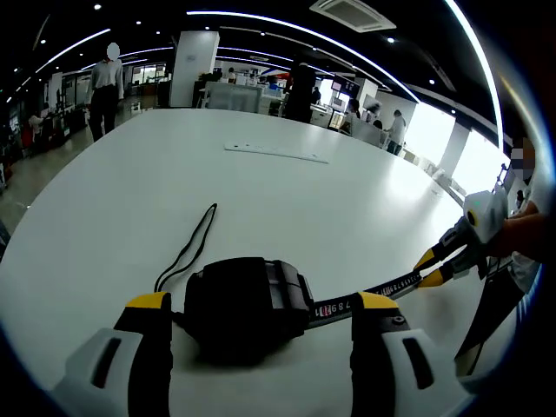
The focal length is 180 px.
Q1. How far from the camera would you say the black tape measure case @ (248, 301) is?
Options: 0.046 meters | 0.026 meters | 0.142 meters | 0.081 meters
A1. 0.081 meters

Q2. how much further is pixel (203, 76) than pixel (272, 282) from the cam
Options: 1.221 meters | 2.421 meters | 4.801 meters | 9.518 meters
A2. 2.421 meters

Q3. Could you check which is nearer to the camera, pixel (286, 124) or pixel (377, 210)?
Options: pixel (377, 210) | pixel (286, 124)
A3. pixel (377, 210)

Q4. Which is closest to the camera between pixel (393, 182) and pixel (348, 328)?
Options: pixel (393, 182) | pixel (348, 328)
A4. pixel (348, 328)

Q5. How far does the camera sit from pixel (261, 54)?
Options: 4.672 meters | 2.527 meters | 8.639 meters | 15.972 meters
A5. 4.672 meters

